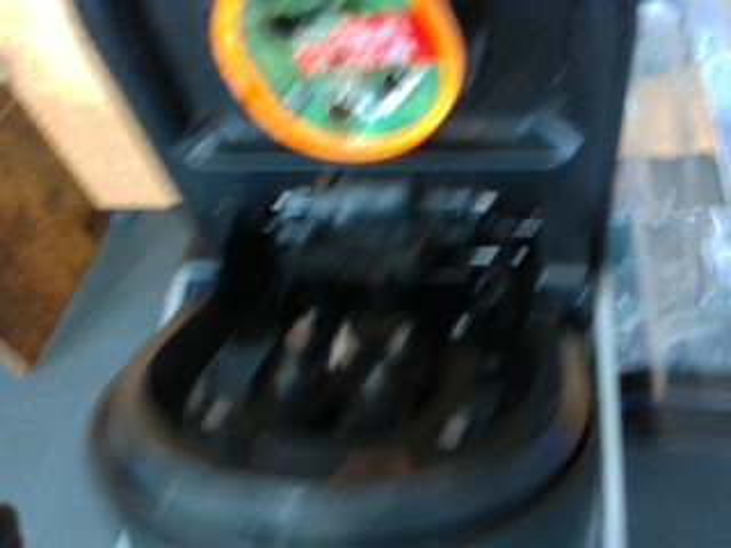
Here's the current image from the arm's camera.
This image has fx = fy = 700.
The z-distance from the camera to the lid at 526,85 is 159 millimetres.
The real-world distance between the lid at 526,85 and the spot at pixel 400,275 is approximately 52 millimetres.
Between the spot at pixel 87,215 and the pod at 336,69, the one that comes first in depth is the pod at 336,69.
The actual distance between the pod at 336,69 and the spot at pixel 371,211 is close to 45 millimetres.
